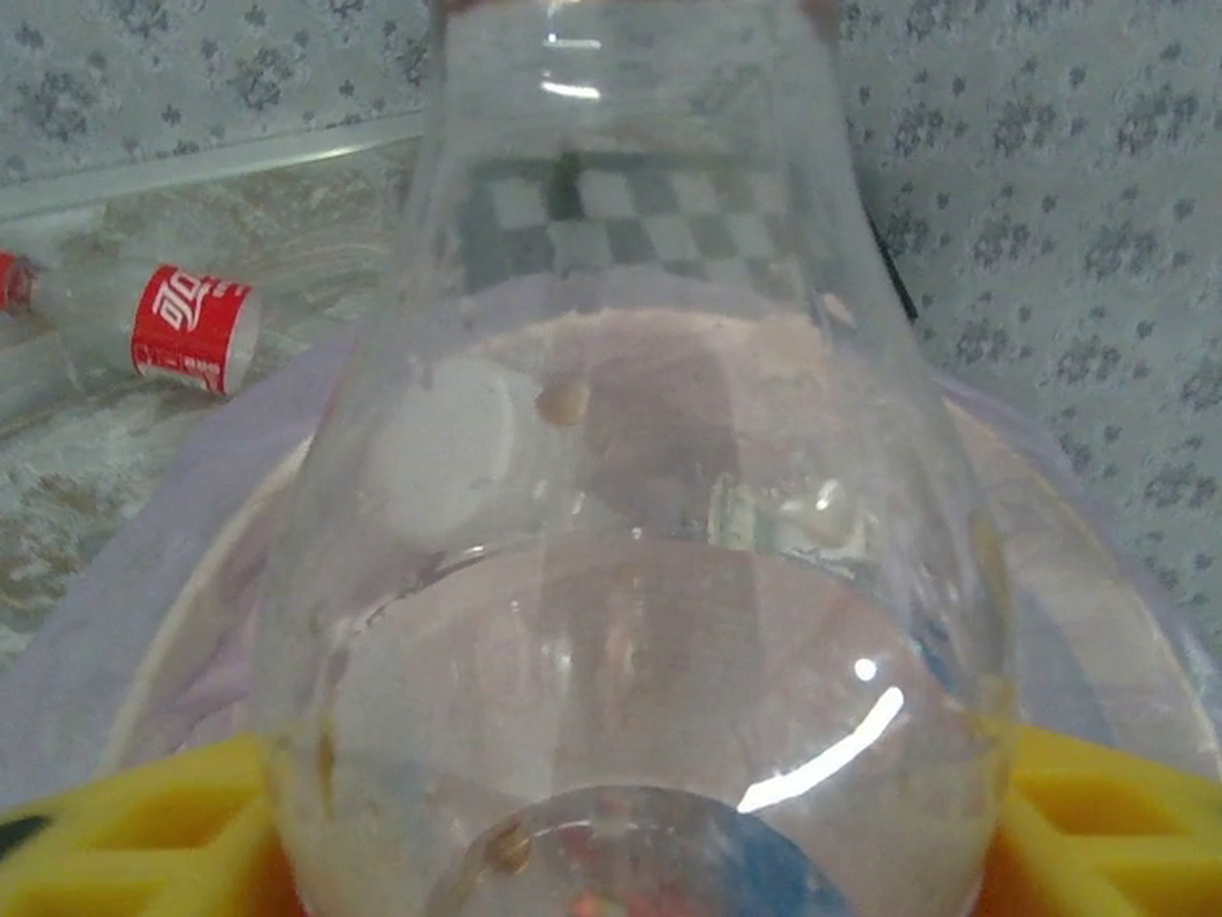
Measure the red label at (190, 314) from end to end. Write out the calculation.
Physical size ≈ 5.5 cm
Edge pixels: (175, 377), (199, 277)
Apparent size = √((199 − 175)² + (377 − 277)²) = 103 px
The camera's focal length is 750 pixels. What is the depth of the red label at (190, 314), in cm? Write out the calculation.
Depth = focal length × physical size / apparent size = 750 × 5.5 / 103 = 40.0 cm
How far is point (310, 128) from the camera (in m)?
0.539
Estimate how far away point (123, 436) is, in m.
0.409
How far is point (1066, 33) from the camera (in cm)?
49.8
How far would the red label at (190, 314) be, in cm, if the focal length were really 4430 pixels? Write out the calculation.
Depth = focal length × physical size / apparent size = 4430 × 5.5 / 103 = 236.6 cm
